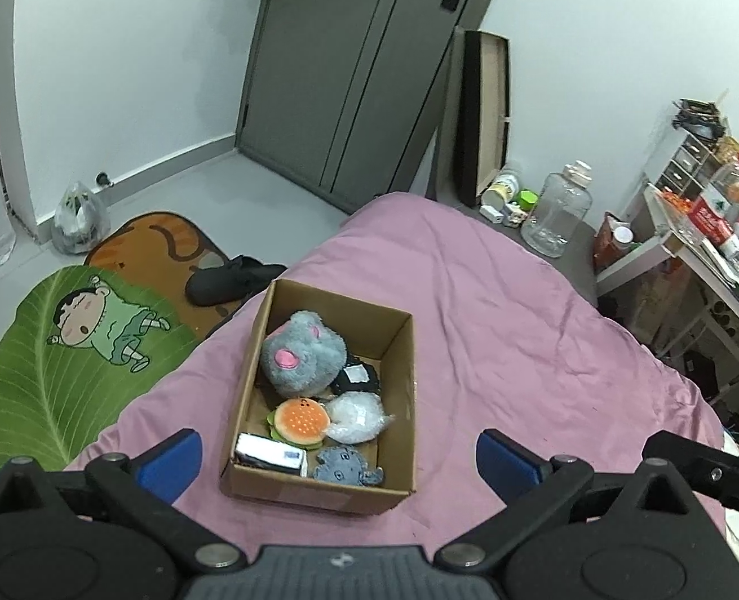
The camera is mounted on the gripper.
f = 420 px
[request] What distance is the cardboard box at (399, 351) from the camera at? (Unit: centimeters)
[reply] 44.5
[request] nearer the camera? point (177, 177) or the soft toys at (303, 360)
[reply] soft toys at (303, 360)
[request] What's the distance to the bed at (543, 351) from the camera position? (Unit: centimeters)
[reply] 61.0
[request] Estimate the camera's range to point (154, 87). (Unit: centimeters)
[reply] 108.4
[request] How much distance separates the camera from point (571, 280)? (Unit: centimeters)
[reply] 85.2
